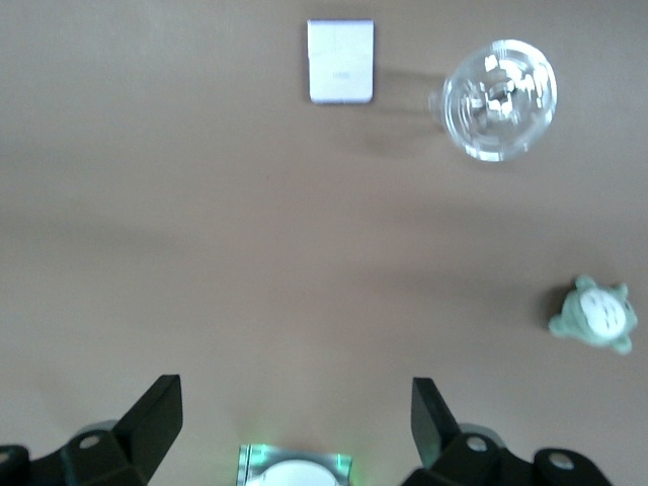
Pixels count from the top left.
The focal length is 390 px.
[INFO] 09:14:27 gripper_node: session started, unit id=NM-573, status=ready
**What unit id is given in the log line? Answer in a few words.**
NM-573

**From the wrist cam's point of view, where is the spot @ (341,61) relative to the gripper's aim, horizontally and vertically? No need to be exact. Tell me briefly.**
Approximately 3 centimetres to the right and 24 centimetres up.

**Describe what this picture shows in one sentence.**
An open black gripper is over a plain beige-grey surface holding a white rectangular item, a clear stemmed glass and a small green toy animal with a white belly, with a clear greenish object with a rounded white part at the bottom edge.

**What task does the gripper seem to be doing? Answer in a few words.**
Possibly getting ready to pick something up

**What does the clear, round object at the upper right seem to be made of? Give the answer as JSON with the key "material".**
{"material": "glass or clear plastic"}

